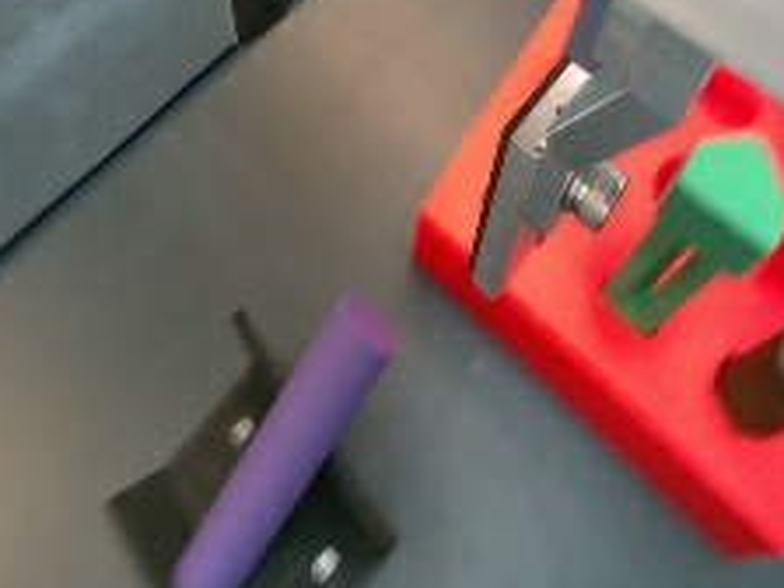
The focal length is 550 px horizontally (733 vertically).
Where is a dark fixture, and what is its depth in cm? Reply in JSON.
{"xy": [155, 526], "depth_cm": 30.2}
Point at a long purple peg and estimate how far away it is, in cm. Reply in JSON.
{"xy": [288, 449], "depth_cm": 25.5}
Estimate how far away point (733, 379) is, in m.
0.283
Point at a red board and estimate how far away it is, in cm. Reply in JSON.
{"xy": [621, 379], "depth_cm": 29.8}
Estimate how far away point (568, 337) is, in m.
0.307
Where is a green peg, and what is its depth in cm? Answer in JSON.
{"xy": [715, 218], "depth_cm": 22.4}
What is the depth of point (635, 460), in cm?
32.5
